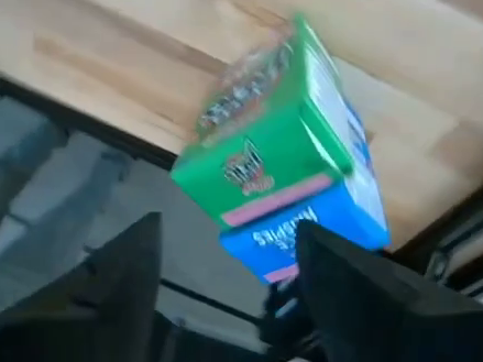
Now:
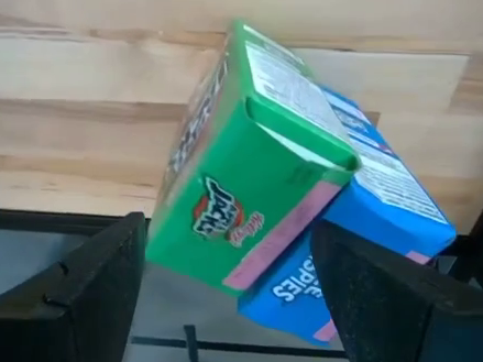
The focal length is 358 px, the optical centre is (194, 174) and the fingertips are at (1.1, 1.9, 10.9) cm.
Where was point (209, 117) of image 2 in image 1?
[260, 96]
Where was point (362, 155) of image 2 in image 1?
[354, 164]
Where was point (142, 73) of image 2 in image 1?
[204, 23]
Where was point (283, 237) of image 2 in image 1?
[279, 199]
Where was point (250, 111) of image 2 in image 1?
[300, 110]
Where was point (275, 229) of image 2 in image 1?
[277, 193]
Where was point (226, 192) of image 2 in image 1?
[257, 155]
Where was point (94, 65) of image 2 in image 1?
out of view
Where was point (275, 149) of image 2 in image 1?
[305, 141]
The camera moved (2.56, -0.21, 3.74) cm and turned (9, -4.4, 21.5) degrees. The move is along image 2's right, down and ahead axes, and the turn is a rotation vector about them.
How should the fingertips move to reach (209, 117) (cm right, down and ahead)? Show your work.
Match in image 1: (260, 96)
Lens distortion: small
Without the rotation = (260, 96) rotated by (-9, 4.4, -21.5) degrees = (263, 128)
Disparity in x = 263 − 209 = 54 px
Pixels from centre = 263 − 194 = 69 px
Depth = (focal length × move right − pixels from centre × move ahead) ÷ disparity = (358 × 2.56 − 69 × 3.74) ÷ 54 = (916.48 − 258.06) ÷ 54 = 658.42 ÷ 54 = 12.2 cm
Right of the camera = (x − centre x) × depth ÷ focal length = (209 − 194) × 12.2 ÷ 358 = 0.5 cm
Down from the camera = (y − centre y) × depth ÷ focal length = (117 − 174) × 12.2 ÷ 358 = -1.9 cm
From the fingertips = (right, down, depth) − fingertips = (0.5, -1.9, 12.2) − (1.1, 1.9, 10.9) = (-0.6, -3.8, 1.3) cm
Is that point where the fingertips would close? no
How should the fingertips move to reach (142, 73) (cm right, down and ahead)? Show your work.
Match in image 1: (204, 23)
Lens distortion: small
Without the rotation = (204, 23) rotated by (-9, 4.4, -21.5) degrees = (187, 86)
Disparity in x = 187 − 142 = 45 px
Pixels from centre = 187 − 194 = -7 px
Depth = (focal length × move right − pixels from centre × move ahead) ÷ disparity = (358 × 2.56 − (-7) × 3.74) ÷ 45 = (916.48 − (-26.18)) ÷ 45 = 942.66 ÷ 45 = 20.9 cm
Right of the camera = (x − centre x) × depth ÷ focal length = (142 − 194) × 20.9 ÷ 358 = -3.0 cm
Down from the camera = (y − centre y) × depth ÷ focal length = (73 − 174) × 20.9 ÷ 358 = -5.9 cm
From the fingertips = (right, down, depth) − fingertips = (-3.0, -5.9, 20.9) − (1.1, 1.9, 10.9) = (-4.1, -7.8, 10.0) cm
Is that point where the fingertips would close? no
